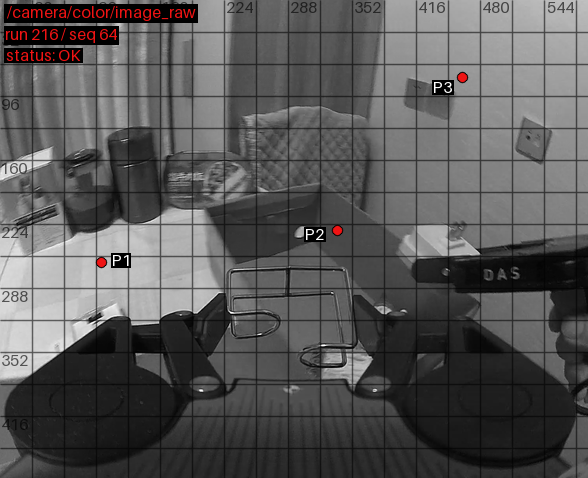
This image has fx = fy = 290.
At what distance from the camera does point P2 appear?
roughly 0.497 meters
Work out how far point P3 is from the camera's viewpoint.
roughly 0.596 meters
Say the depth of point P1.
roughly 0.466 meters
